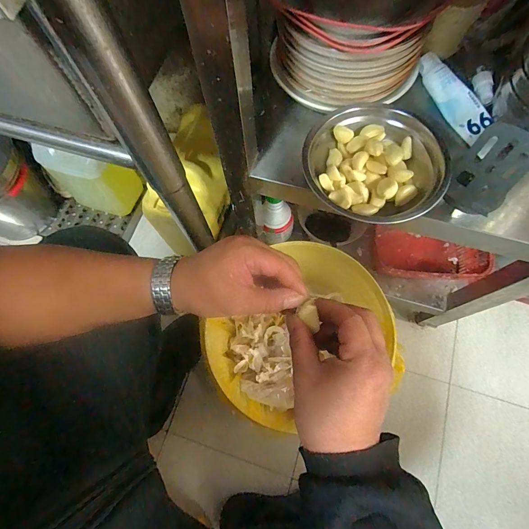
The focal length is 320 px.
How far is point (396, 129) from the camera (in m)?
0.359
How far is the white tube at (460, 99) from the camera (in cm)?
41.9
